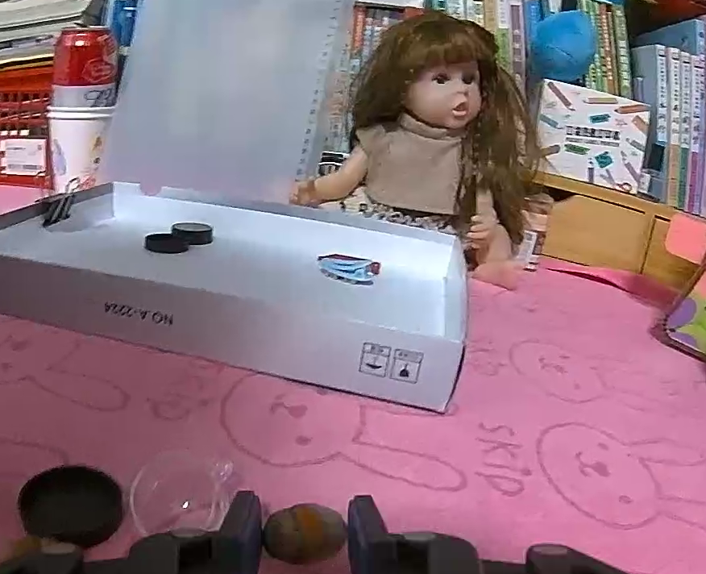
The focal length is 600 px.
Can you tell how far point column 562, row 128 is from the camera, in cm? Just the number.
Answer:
56.4
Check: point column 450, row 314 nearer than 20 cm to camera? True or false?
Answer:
False
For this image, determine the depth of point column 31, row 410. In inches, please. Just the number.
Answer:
8.2
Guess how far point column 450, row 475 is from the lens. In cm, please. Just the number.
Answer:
22.1
